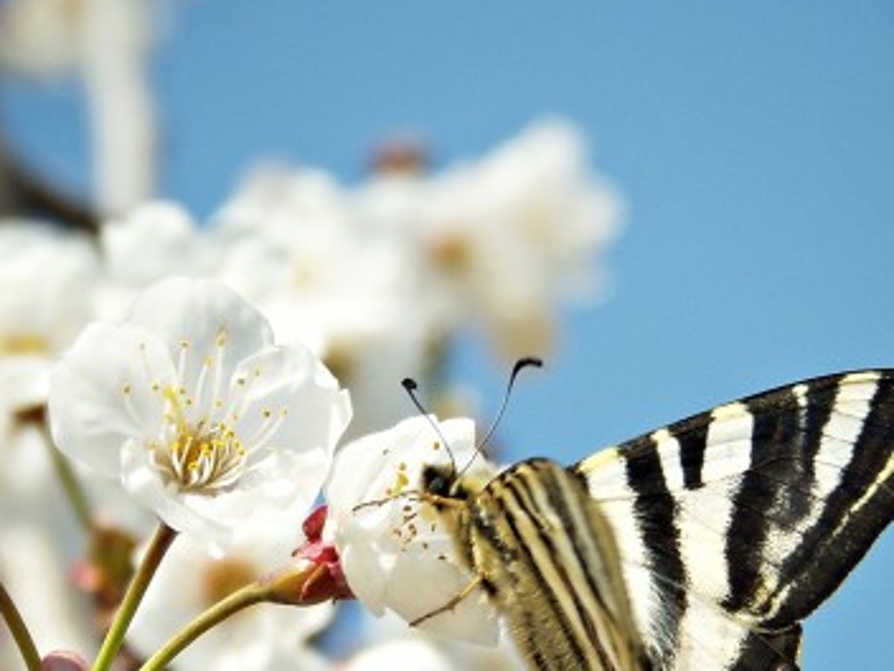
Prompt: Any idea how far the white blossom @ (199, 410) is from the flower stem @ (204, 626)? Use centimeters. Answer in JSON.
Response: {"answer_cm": 2.1}

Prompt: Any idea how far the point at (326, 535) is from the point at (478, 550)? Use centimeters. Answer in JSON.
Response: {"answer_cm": 1.4}

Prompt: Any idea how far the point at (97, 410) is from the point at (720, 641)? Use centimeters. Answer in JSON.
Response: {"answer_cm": 6.9}

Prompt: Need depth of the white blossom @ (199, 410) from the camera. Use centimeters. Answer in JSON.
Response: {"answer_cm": 21.9}

